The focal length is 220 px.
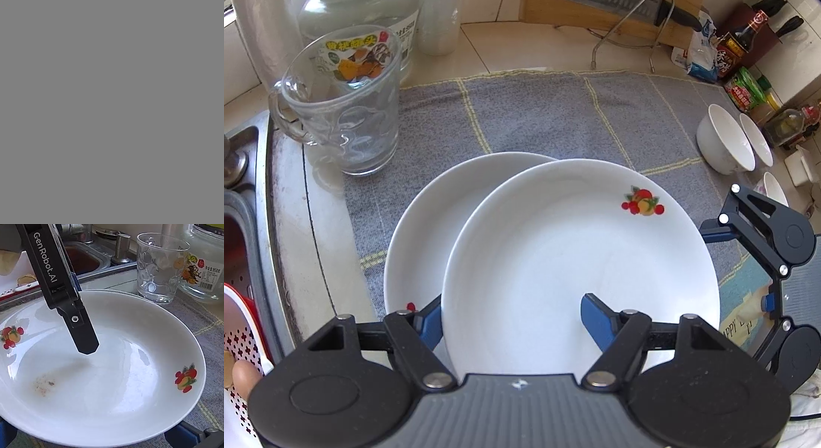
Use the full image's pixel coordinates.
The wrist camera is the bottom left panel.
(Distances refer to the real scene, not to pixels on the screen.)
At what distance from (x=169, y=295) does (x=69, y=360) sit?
22.8cm

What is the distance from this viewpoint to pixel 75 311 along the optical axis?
0.156 meters

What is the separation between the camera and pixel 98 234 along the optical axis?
0.589 metres

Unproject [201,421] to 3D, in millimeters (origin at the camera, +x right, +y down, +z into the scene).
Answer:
(92, 83, 203)

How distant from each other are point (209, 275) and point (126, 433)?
0.315 m

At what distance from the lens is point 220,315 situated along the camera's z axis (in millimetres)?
353

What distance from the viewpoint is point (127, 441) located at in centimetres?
10.1

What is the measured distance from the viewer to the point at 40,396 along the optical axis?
0.450 ft

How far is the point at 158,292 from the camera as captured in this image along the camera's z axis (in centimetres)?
33.5

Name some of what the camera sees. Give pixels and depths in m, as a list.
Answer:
- plate [114, 371]: 0.164 m

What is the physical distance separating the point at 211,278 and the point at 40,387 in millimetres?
321

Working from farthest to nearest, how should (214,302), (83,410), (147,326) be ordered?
1. (214,302)
2. (147,326)
3. (83,410)

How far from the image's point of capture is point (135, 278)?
0.417 m

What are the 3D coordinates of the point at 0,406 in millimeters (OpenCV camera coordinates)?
(-59, 37, 107)

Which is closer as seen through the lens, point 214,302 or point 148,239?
point 148,239

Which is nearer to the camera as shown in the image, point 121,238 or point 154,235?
point 154,235

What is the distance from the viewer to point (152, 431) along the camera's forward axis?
0.349 ft

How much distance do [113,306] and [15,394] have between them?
0.409 feet
